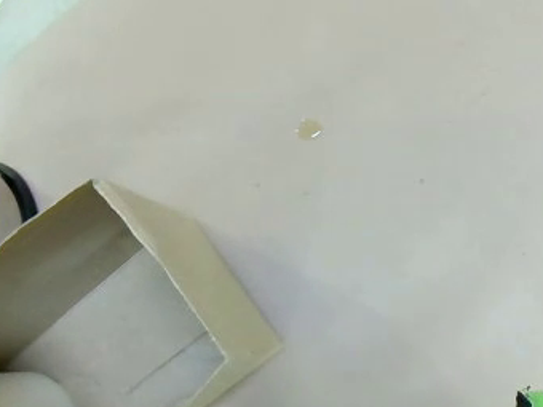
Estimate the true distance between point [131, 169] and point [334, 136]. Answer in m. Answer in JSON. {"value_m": 0.112}
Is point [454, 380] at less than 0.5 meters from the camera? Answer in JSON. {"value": true}
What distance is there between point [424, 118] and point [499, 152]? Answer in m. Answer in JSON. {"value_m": 0.041}
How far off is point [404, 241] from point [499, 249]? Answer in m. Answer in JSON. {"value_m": 0.045}
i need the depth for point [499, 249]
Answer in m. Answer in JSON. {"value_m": 0.257}
